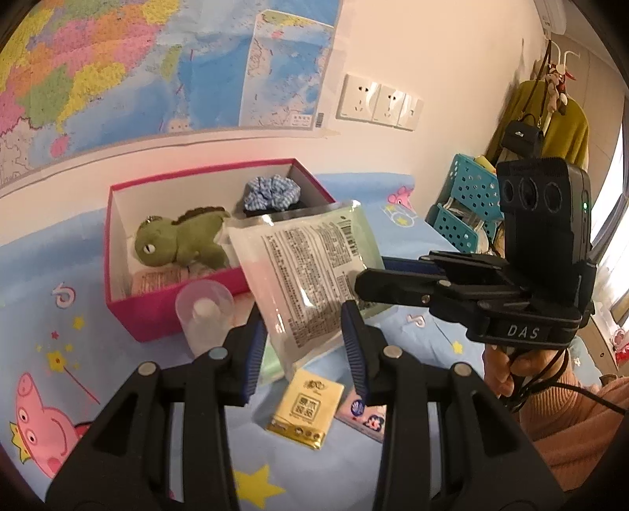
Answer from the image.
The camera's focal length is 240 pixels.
From this vantage point, how far off is the yellow tissue pack located at (x=307, y=409)?
Options: 10.9 cm | 18.8 cm | 55.7 cm | 32.4 cm
18.8 cm
I'd like the distance from the camera to the spot at (x=155, y=165).
Options: 51.7 cm | 28.8 cm
28.8 cm
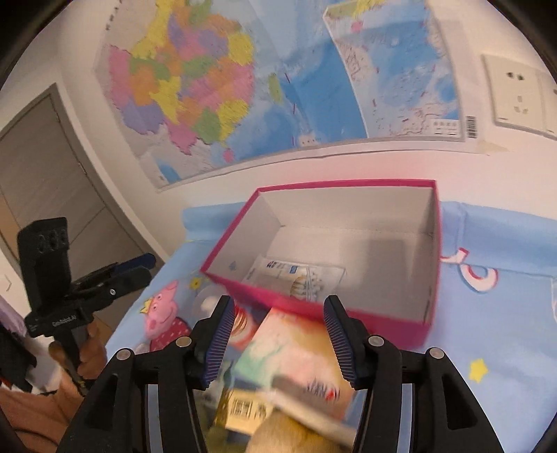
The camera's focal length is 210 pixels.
From this vantage point, how far off is the spot at (x=376, y=356)?
Options: 6.6 cm | 1.6 cm | 2.6 cm | 4.1 cm
6.6 cm
I'd like the distance from the camera to the spot at (x=197, y=270).
Options: 45.8 cm | 27.2 cm
45.8 cm
